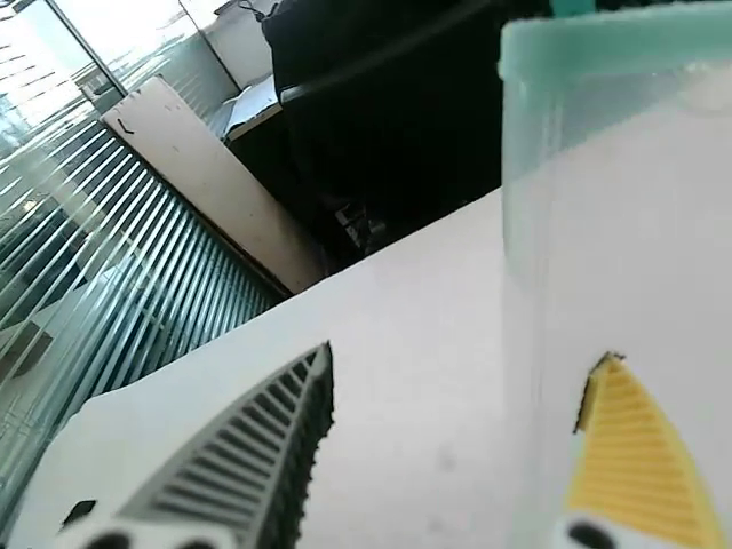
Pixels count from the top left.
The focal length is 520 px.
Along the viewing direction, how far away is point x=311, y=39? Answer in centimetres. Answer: 64.7 cm.
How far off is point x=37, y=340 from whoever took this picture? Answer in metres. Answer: The camera is 0.743 m from point x=37, y=340.
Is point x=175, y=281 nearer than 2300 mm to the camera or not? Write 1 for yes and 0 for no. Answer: 1
